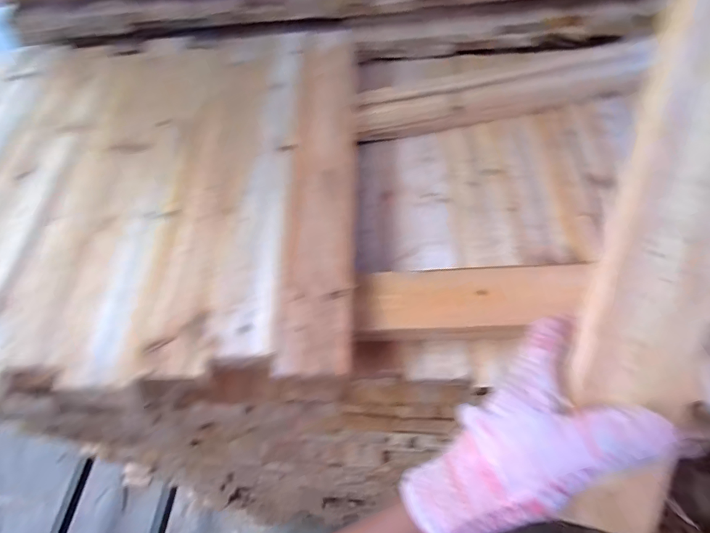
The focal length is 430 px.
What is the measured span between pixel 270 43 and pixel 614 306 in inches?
22.05

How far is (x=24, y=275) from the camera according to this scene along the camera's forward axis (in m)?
0.430

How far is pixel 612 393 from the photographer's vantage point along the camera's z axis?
0.246 meters

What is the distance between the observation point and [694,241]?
0.792 ft

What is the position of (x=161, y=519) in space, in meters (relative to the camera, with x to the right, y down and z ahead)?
(-0.664, 0.864, 1.472)

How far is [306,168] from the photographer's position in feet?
1.570

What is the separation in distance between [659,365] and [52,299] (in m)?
0.493

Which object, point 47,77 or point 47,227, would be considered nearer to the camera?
point 47,227

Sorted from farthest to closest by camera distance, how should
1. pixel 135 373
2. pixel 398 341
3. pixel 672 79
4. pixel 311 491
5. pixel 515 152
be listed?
pixel 311 491
pixel 515 152
pixel 398 341
pixel 135 373
pixel 672 79

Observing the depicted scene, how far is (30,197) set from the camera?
477 mm

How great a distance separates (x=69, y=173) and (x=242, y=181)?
0.214 m

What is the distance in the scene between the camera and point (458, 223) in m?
0.496

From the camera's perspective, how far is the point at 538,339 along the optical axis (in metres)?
0.270

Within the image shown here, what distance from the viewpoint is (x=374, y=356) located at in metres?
0.415

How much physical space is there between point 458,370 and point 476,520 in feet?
0.577

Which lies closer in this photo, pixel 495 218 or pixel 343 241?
pixel 343 241

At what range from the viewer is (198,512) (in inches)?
64.94

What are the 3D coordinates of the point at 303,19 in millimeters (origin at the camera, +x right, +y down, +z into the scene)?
(-75, -357, 620)

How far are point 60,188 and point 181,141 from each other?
146 millimetres

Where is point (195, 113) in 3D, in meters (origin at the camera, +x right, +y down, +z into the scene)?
(-0.205, -0.197, 0.548)

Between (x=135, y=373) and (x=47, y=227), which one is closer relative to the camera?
(x=135, y=373)

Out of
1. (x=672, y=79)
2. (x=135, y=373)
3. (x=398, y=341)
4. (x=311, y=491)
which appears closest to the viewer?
(x=672, y=79)

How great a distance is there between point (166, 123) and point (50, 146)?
0.463 ft
